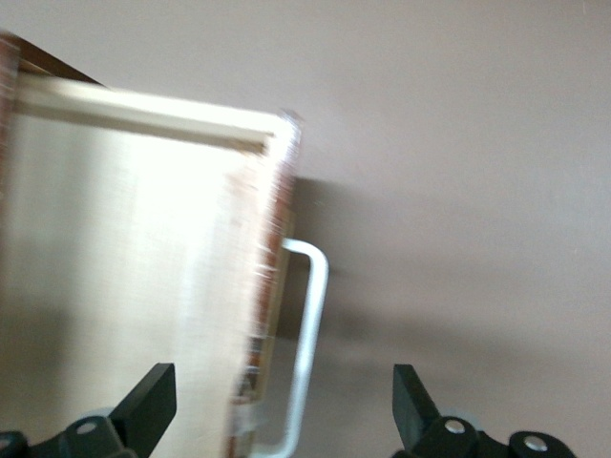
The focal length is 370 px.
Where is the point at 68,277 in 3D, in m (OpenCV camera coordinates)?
(-0.181, 0.033, 0.276)

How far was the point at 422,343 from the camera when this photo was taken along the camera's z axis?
0.400m

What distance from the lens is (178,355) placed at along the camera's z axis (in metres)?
0.294

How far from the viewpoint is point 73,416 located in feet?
0.931

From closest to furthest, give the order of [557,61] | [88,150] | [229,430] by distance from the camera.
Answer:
[229,430] → [88,150] → [557,61]

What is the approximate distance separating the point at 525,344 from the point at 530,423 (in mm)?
85

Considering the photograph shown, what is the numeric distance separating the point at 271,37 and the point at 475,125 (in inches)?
9.39

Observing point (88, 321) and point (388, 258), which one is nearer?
point (88, 321)

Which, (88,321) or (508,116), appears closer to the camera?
(88,321)

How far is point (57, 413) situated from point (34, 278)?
0.107m

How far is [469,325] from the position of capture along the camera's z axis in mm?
396

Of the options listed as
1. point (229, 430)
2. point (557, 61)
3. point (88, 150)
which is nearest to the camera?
point (229, 430)

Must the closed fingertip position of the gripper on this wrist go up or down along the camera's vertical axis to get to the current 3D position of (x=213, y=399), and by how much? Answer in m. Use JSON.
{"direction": "down", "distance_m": 0.068}

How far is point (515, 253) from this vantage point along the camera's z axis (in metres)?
0.390

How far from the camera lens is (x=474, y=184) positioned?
0.391 m

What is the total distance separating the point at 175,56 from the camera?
15.99 inches

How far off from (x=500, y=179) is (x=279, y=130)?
26.9 centimetres

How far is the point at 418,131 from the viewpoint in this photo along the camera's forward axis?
39.3 cm

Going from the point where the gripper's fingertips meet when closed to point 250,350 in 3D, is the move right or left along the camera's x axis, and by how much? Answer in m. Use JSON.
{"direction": "left", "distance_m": 0.027}

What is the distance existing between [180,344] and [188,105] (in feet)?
0.597

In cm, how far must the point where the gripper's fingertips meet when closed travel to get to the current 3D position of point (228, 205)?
16.3

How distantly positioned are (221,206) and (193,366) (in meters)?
0.129

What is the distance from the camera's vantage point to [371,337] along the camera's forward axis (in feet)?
1.323

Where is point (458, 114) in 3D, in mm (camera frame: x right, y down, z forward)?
(159, -126, 390)

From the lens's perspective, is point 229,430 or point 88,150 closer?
point 229,430

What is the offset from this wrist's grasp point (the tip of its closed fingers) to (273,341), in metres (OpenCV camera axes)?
(-0.028, 0.058, 0.246)

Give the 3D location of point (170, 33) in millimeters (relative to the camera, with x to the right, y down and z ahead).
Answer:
(-153, -220, 406)
